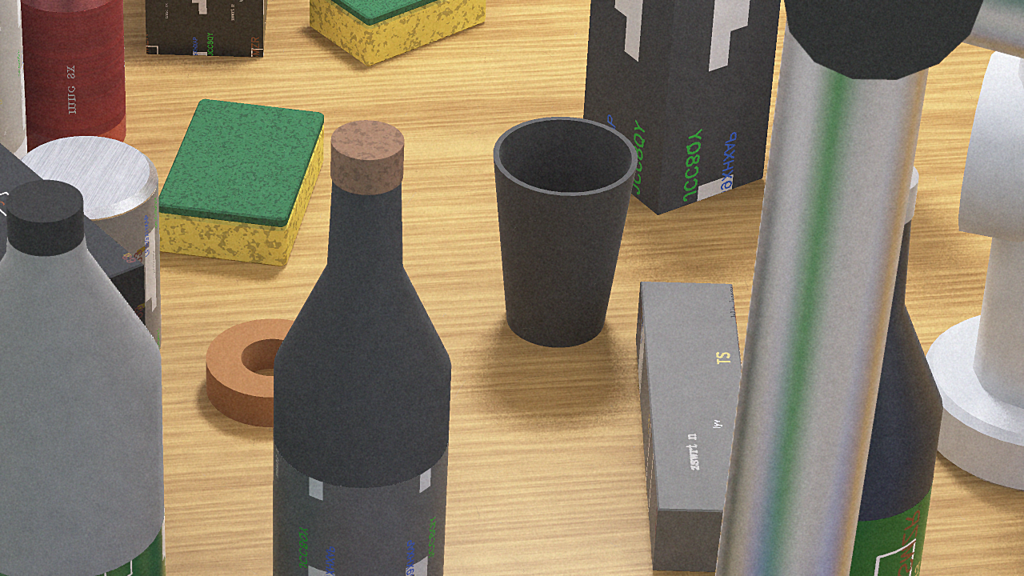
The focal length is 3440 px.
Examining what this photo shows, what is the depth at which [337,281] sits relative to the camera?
4.689ft

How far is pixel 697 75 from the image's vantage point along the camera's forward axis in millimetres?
1866

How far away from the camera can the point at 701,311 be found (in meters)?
1.767

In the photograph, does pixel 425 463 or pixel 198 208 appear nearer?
pixel 425 463

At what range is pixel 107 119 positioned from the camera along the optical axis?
1.920m

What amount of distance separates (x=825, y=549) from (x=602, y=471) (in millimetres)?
459

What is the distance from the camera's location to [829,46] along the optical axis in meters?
1.124

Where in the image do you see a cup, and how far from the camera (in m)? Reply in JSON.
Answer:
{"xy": [561, 225], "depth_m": 1.746}

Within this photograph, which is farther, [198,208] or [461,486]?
[198,208]

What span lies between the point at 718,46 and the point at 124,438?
0.594 m

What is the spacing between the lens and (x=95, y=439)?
4.454 feet

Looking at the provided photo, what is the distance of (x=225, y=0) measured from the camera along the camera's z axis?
2.001 meters

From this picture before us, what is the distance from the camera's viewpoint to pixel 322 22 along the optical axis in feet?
6.696

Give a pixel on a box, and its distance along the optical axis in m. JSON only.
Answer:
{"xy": [686, 416], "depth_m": 1.694}

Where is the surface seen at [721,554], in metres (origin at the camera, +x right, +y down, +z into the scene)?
(0.078, 0.100, 1.288)

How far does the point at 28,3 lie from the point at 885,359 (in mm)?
638

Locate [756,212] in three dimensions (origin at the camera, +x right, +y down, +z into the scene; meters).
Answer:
(0.136, -0.042, 1.913)

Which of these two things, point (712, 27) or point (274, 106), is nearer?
point (712, 27)

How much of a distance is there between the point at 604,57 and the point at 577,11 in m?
0.186
